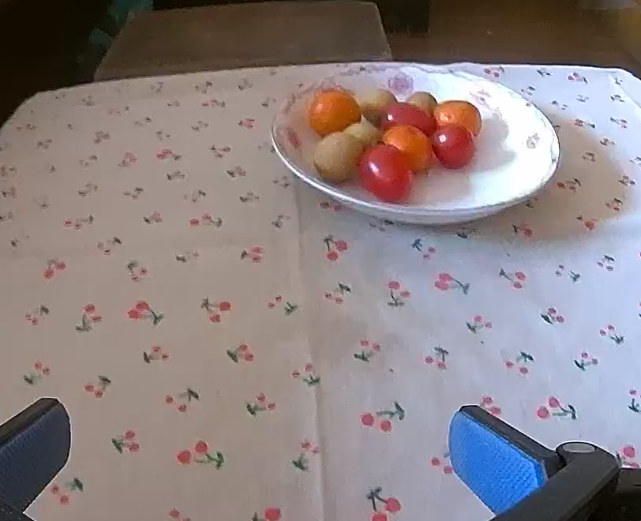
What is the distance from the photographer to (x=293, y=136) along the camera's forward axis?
37.6 centimetres

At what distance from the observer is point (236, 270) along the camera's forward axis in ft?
1.035

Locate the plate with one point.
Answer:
(519, 183)

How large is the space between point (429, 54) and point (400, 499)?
3.193ft

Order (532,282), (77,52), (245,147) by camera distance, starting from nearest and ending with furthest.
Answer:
(532,282), (245,147), (77,52)

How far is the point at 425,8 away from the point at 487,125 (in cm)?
78.2

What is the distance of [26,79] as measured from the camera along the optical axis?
21.83 inches

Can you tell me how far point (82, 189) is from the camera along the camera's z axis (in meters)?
0.372

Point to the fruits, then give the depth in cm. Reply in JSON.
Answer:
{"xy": [396, 132], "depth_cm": 36.3}

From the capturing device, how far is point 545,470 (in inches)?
3.68

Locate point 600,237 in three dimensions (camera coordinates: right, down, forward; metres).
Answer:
(0.171, -0.015, 0.333)

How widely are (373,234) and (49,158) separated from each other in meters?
0.248

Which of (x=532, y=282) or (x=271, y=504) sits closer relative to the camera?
(x=271, y=504)

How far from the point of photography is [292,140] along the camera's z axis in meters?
0.371

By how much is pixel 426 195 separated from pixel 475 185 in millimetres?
35

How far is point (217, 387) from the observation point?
10.28 inches

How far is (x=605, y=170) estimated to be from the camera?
0.384 metres

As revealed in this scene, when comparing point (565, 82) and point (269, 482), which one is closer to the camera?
point (269, 482)

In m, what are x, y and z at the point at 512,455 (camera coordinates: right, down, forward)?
(0.037, 0.037, 0.104)
